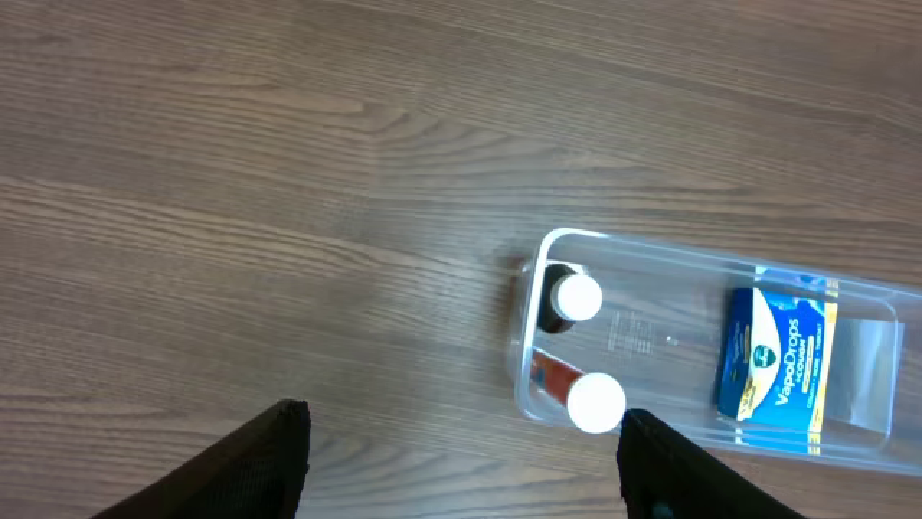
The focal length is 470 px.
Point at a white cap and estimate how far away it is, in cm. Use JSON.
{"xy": [597, 402], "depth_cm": 26.7}
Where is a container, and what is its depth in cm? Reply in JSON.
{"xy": [651, 339], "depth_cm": 42.0}
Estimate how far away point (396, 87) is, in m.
0.414
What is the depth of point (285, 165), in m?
0.397
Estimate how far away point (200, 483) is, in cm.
6.1
